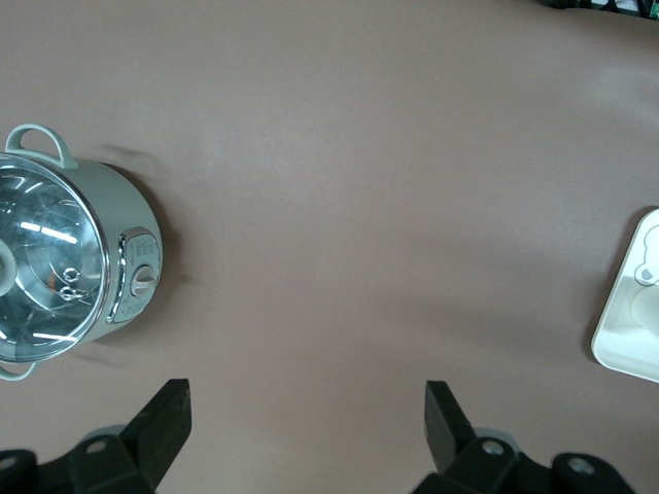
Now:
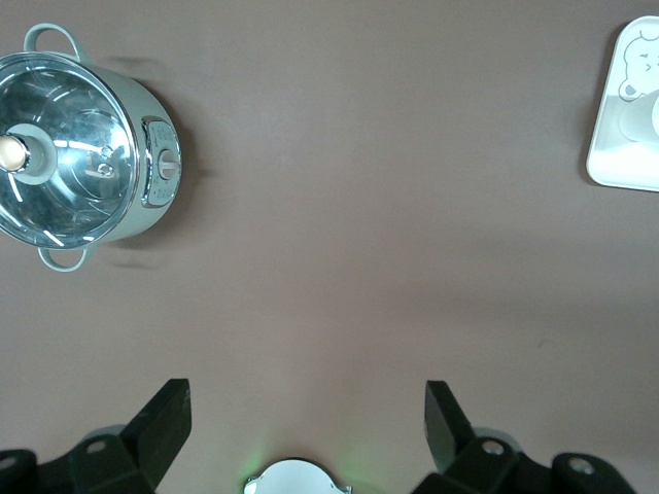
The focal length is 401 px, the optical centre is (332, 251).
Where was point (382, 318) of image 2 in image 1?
[351, 460]
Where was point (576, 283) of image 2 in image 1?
hidden
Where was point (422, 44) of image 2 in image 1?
[436, 189]
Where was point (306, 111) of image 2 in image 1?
[303, 235]
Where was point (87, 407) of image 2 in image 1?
out of view
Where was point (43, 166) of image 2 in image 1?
[1, 280]
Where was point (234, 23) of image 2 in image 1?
[241, 133]
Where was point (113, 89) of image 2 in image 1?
[94, 204]
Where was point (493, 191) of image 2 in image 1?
[489, 351]
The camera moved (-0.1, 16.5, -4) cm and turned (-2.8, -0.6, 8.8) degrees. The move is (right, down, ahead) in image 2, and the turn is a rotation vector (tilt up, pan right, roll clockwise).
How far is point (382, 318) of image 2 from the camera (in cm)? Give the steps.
Match in image 1: (351, 460)
Lens distortion: small
With the camera's turn undone = (351, 460) rotated by (2.8, 0.6, -8.8) degrees = (384, 430)
Disparity in y = 430 − 318 = 112 px
Pixels from centre = 430 − 251 = 179 px
Depth = (focal length × move down − pixels from centre × move ahead) / disparity = (401 × 16.5 − 179 × (-4)) / 112 = (6616.5 − (-716)) / 112 = 7332.5 / 112 = 65.5 cm
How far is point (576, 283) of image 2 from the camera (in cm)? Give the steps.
Match in image 1: hidden, so can't triangulate
Depth ≈ 60.8 cm
